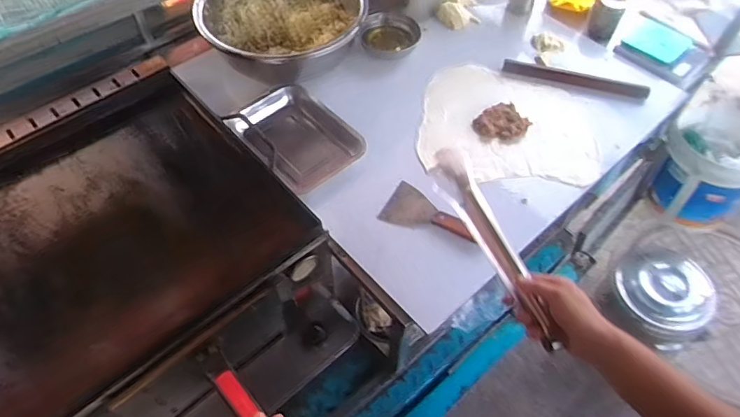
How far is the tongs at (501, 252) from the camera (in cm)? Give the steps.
Edge pixels: (439, 149), (549, 352)
Real span ≈ 31.3 cm
Span in the image = √((549 − 439)² + (352 − 149)²) = 231 px
Focal length ≈ 500 px
Distance = focal length × real span / span in the image = 500 × 31.3 / 231 = 67.7 cm
